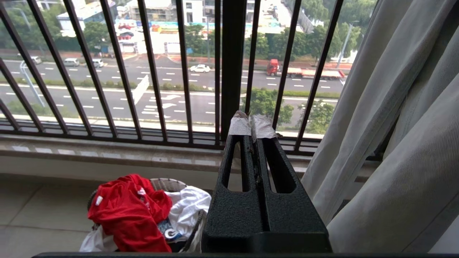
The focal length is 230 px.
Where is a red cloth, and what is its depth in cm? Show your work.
Location: (131, 209)
Edges: (88, 212), (168, 213)
Apparent span = √((168 − 88)² + (213 − 212)²) = 80 px
Actual span ≈ 26.4 cm
Distance = focal length × actual span ÷ apparent span = 230 × 26.4 ÷ 80 = 75.9 cm
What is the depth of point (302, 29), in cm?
81.5
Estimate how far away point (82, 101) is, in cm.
107.3
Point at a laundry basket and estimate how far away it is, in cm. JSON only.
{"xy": [168, 185], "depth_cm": 94.9}
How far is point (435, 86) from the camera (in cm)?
30.8
